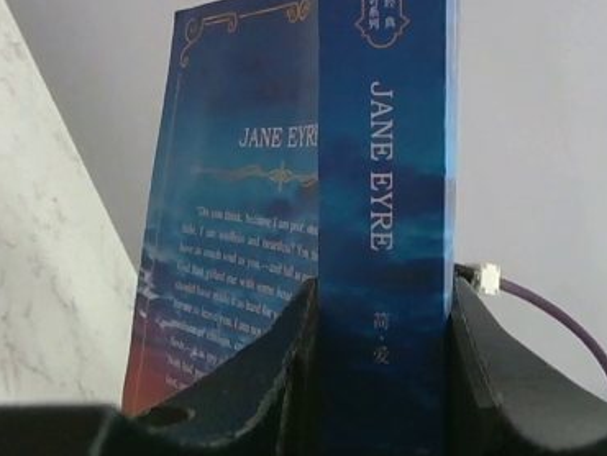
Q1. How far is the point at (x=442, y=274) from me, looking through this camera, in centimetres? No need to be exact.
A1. Looks like 11 centimetres.

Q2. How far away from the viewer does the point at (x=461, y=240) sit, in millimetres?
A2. It's 796 millimetres away.

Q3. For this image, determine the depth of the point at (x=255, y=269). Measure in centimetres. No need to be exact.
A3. 19 centimetres.

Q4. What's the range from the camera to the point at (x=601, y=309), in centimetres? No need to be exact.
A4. It's about 84 centimetres away.

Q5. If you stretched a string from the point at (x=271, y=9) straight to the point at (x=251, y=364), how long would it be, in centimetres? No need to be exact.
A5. 13 centimetres

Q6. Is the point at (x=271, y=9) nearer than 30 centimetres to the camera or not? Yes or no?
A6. Yes.

